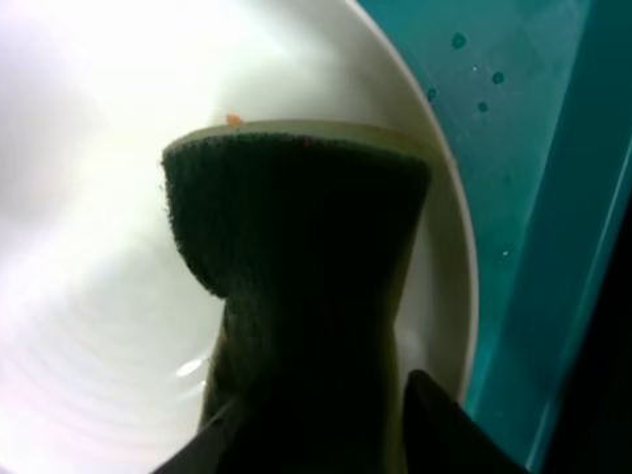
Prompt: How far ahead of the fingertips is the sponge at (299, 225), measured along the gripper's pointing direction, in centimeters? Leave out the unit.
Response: 1.1

